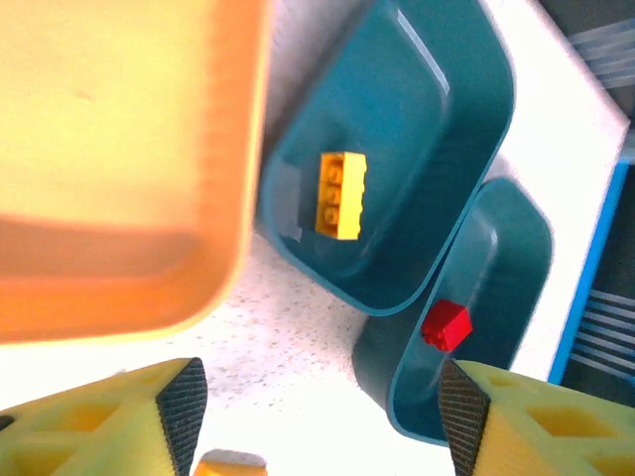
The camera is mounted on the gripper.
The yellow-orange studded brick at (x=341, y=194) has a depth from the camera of 0.29m.
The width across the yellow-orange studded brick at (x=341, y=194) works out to 0.04m.
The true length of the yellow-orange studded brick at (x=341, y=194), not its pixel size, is 0.06m.
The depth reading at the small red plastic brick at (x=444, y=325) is 0.38m.
